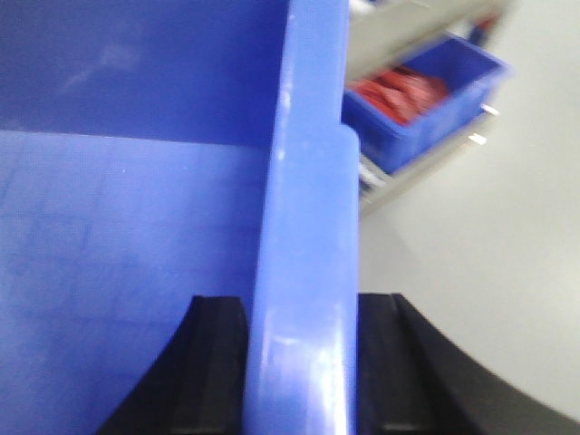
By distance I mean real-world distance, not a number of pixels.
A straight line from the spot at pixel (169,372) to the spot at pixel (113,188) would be 24.2 cm long.
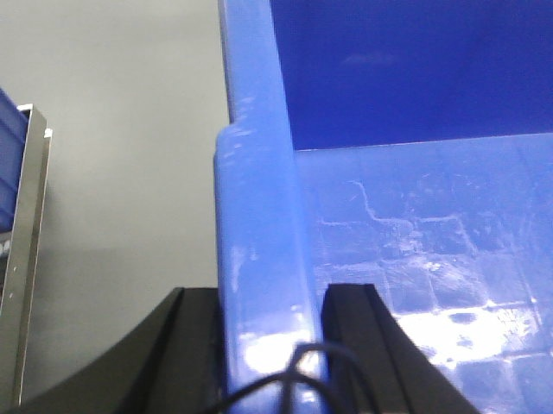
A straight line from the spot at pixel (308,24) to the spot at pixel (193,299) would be 16.8 cm long.
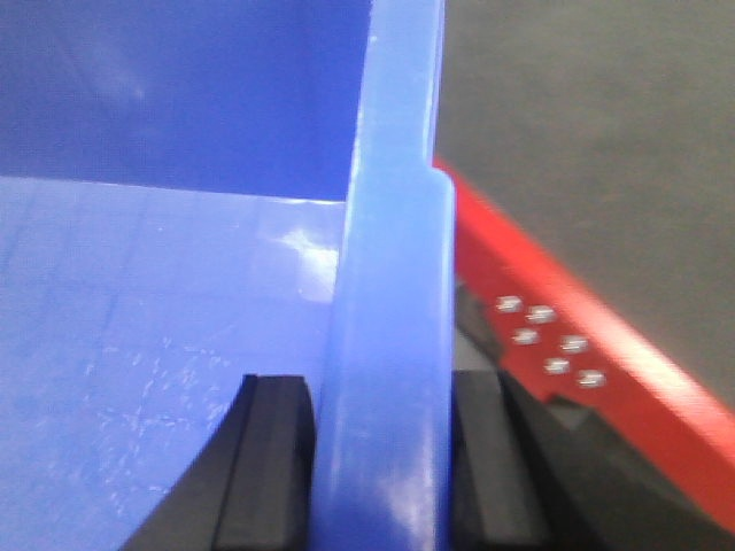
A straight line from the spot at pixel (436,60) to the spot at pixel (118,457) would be 22.4 cm long.
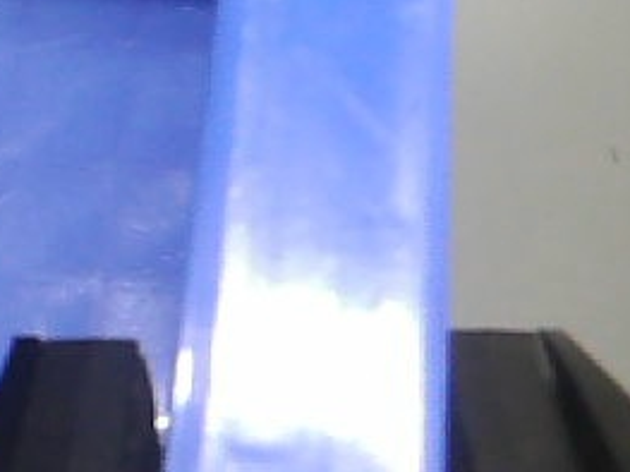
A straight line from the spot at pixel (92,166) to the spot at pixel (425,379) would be 19.9 cm long.
